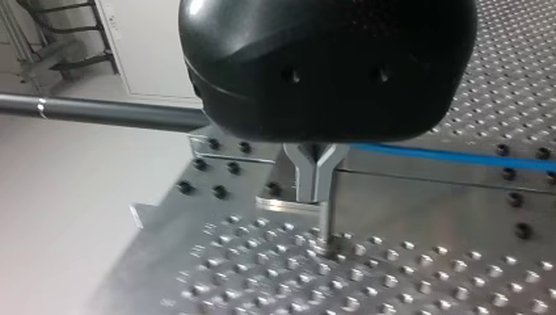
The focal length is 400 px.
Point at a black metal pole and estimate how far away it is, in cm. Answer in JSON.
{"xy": [122, 114], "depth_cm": 47.9}
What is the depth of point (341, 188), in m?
0.31
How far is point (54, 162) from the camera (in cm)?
153.4
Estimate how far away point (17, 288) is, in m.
1.11
